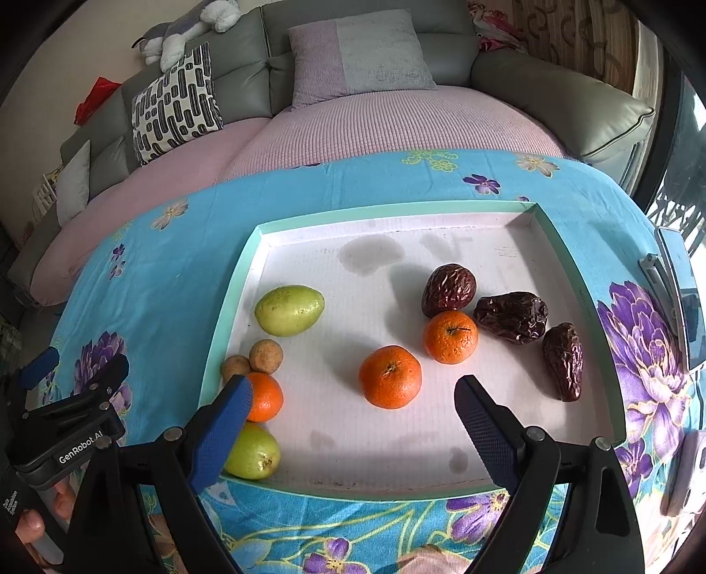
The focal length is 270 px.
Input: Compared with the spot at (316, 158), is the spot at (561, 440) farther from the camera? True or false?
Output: False.
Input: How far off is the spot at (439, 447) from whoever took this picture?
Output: Around 14.8 cm.
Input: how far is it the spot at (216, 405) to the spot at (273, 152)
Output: Around 49.8 cm.
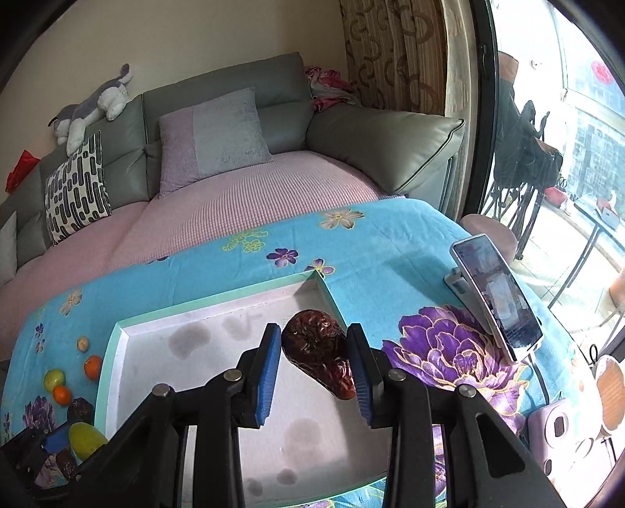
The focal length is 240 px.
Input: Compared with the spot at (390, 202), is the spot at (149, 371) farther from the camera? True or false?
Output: False.
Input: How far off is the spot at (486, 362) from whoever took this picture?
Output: Around 18.8 cm.
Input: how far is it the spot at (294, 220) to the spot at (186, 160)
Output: Around 51.1 cm.
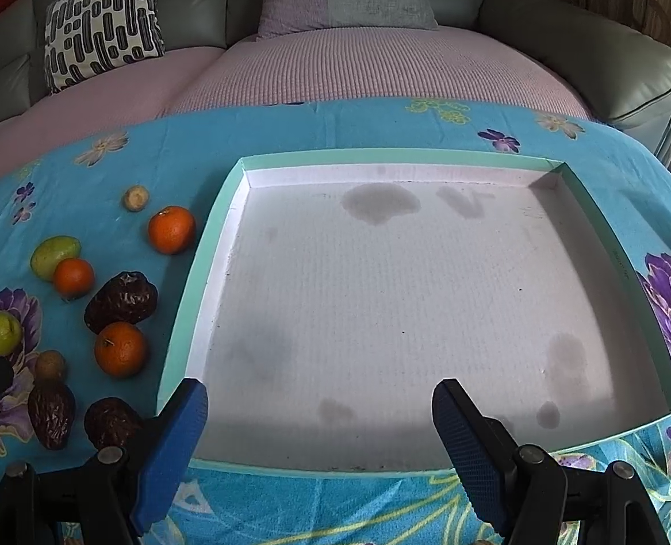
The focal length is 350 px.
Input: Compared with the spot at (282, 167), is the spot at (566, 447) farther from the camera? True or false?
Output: False.
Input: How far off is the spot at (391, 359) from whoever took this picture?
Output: Around 19.0 cm.
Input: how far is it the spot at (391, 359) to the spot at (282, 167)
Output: Around 17.8 cm.
